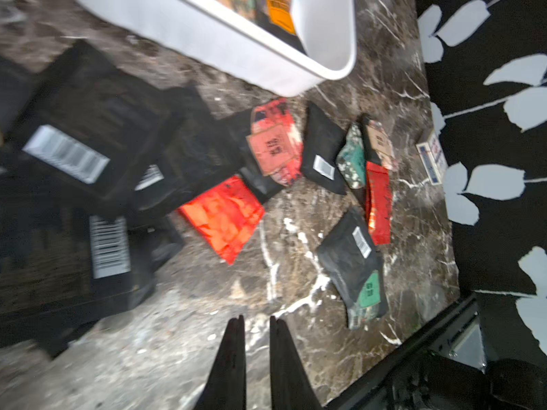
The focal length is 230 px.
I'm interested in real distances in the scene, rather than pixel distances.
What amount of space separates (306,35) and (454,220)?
1.826 ft

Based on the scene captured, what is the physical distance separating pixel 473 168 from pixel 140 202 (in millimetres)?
681

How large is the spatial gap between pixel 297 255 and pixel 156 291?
0.436 feet

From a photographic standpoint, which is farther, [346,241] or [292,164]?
[346,241]

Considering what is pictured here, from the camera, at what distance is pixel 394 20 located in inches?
18.01

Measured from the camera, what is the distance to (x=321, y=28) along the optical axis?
0.24 m

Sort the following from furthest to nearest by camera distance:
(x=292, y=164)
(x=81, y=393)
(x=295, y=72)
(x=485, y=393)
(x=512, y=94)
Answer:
1. (x=512, y=94)
2. (x=485, y=393)
3. (x=292, y=164)
4. (x=295, y=72)
5. (x=81, y=393)

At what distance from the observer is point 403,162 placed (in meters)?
0.41

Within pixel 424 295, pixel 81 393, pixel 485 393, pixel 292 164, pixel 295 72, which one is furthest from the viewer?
pixel 424 295

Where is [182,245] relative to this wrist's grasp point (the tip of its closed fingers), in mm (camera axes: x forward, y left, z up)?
(69, 62, 21)

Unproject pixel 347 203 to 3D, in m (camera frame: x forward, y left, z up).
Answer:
(0.297, -0.093, 0.002)

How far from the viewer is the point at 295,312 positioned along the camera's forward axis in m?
0.23

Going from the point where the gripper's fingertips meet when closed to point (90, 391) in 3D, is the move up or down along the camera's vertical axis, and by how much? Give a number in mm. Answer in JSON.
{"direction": "down", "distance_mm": 51}

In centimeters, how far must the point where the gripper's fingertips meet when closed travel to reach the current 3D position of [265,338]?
12.3

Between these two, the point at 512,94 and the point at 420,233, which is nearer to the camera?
the point at 420,233

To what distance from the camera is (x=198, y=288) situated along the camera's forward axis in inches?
6.74

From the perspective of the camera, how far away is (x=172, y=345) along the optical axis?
157mm

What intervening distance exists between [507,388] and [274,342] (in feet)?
1.07

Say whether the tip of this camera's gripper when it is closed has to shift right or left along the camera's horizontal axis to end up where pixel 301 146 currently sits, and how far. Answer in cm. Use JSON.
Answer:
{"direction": "right", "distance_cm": 3.4}

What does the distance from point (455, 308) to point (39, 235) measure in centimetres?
63.1

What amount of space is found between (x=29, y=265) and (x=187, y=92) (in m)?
0.14

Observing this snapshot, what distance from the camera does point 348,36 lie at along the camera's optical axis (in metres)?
0.22

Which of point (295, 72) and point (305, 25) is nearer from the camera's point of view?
point (295, 72)

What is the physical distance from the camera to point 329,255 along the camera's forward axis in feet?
0.85

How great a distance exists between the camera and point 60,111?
0.407ft

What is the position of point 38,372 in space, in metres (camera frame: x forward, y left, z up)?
(0.116, 0.123, -0.082)

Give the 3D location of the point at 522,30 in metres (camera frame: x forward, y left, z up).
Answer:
(0.479, -0.501, 0.330)
